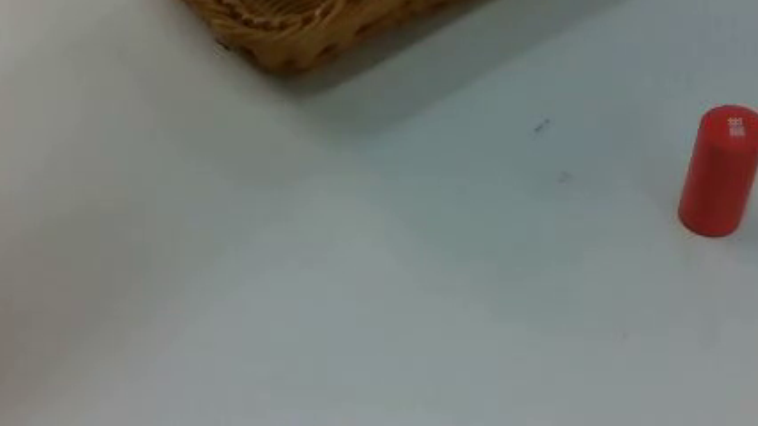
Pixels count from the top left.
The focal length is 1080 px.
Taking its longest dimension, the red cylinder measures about 6.4 centimeters.
